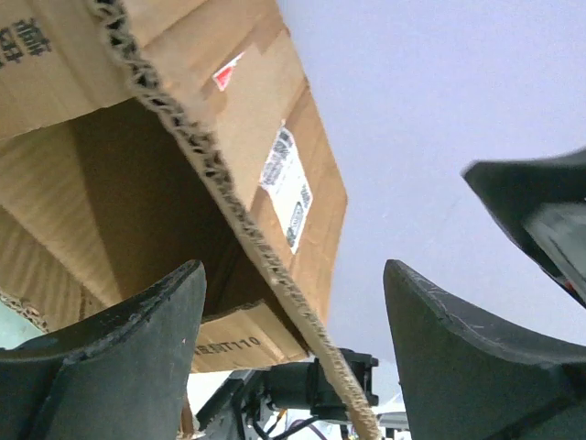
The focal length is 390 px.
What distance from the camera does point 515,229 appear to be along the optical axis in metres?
0.254

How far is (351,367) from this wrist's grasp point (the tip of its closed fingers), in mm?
403

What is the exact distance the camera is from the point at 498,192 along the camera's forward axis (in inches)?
9.55

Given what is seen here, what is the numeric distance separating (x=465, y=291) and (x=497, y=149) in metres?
0.276

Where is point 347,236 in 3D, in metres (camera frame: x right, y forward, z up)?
(0.113, 0.817, -0.033)

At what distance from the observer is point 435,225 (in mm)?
762

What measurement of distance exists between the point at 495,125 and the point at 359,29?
307 millimetres

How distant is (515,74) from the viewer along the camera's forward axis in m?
0.676

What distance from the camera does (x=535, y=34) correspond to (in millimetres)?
656

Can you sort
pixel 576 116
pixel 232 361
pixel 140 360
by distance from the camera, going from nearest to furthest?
pixel 140 360 < pixel 232 361 < pixel 576 116

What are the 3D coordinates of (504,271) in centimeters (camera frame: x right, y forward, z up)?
(40.2, 73.8, -9.9)

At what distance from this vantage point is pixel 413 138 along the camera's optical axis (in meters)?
0.745

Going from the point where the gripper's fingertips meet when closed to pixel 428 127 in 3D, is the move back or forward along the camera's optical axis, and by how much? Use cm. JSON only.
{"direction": "forward", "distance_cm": 58.5}

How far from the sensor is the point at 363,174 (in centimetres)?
78.5

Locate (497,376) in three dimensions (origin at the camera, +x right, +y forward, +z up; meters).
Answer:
(0.034, 0.064, -0.026)

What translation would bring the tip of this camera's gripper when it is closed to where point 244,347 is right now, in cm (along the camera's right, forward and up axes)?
(-3.2, 10.9, -6.6)

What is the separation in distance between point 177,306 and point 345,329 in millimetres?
788

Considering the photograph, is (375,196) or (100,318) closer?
(100,318)

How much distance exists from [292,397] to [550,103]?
642 mm

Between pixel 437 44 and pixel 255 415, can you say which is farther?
pixel 437 44

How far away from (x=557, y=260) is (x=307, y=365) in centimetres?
40.9

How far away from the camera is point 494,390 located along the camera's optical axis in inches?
2.58

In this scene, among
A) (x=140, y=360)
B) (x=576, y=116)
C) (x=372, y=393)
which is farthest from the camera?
(x=576, y=116)

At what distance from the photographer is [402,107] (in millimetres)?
741

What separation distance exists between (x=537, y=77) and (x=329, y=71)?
1.211ft

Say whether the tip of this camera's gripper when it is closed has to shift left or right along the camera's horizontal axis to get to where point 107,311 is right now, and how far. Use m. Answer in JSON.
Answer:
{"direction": "left", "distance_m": 0.046}

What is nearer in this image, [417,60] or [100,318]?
[100,318]
